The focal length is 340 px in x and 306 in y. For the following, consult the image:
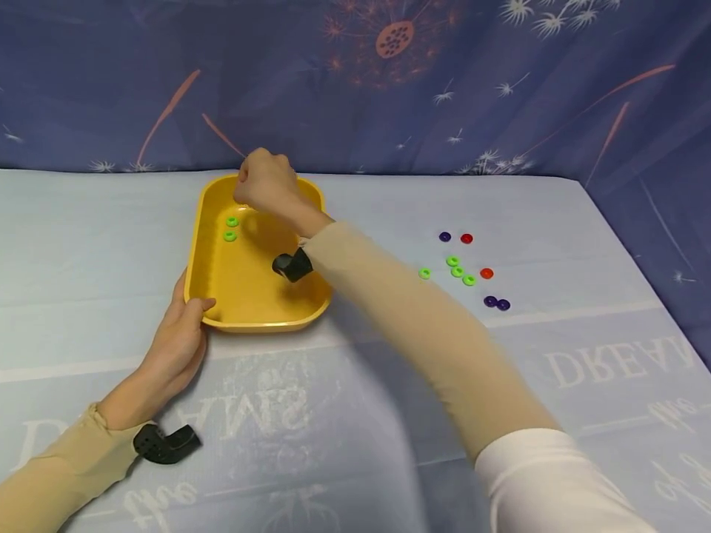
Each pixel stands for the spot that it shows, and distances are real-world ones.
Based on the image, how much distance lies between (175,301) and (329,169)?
34.0 centimetres

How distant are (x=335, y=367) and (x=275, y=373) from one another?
72mm

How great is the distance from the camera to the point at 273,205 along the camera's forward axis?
0.328 metres

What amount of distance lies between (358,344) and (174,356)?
214mm

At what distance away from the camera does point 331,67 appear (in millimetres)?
384

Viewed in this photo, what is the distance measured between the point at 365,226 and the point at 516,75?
29.1 centimetres

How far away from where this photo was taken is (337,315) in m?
0.447

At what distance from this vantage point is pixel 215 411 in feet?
1.169

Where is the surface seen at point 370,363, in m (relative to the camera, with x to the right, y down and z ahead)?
(0.018, 0.134, 0.426)

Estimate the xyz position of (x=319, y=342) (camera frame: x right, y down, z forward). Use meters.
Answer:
(-0.046, 0.106, 0.423)

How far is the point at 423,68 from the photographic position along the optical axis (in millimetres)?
421

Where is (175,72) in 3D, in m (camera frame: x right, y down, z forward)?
(-0.196, -0.235, 0.358)

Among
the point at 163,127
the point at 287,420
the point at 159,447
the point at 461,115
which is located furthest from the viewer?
the point at 461,115

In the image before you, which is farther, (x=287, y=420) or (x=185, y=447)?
(x=287, y=420)

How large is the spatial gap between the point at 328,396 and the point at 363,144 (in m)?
0.397

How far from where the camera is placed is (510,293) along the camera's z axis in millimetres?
513

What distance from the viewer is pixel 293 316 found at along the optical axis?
0.425 metres

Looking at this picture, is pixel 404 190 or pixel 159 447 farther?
pixel 404 190

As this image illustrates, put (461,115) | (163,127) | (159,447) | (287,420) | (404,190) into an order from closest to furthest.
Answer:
(159,447) → (287,420) → (163,127) → (461,115) → (404,190)

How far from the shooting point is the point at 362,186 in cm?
58.7

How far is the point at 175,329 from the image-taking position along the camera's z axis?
319 mm

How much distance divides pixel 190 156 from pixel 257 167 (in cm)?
20.9
